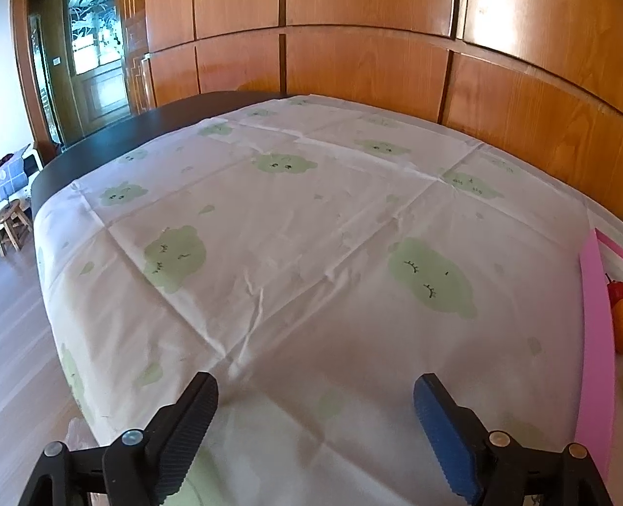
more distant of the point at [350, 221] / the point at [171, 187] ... point at [171, 187]
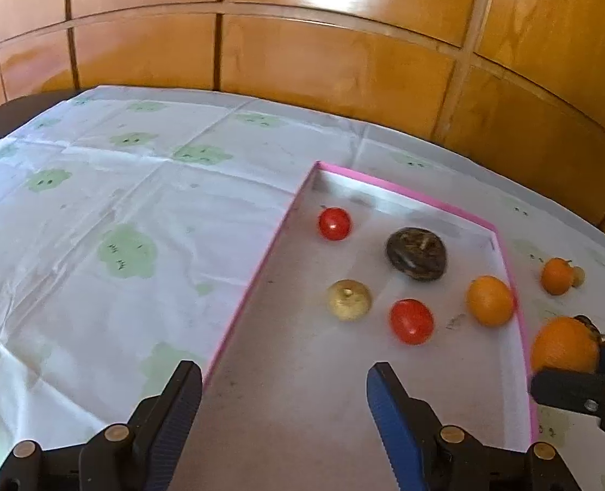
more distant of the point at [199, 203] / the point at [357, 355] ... point at [199, 203]
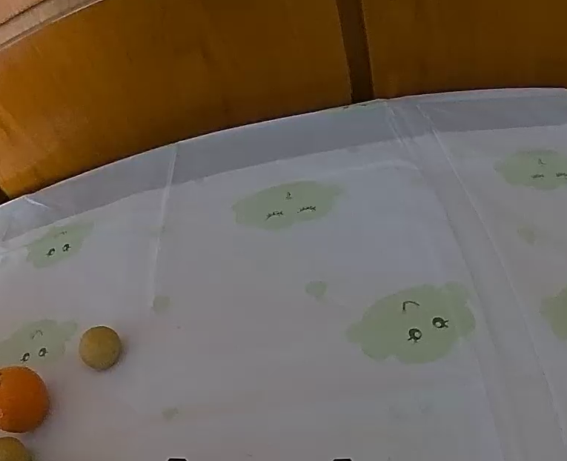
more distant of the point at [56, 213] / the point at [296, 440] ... point at [56, 213]
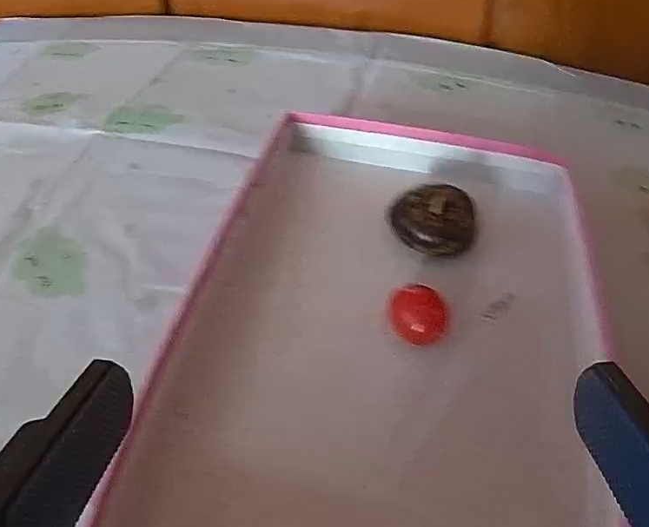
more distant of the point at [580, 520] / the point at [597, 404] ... point at [580, 520]
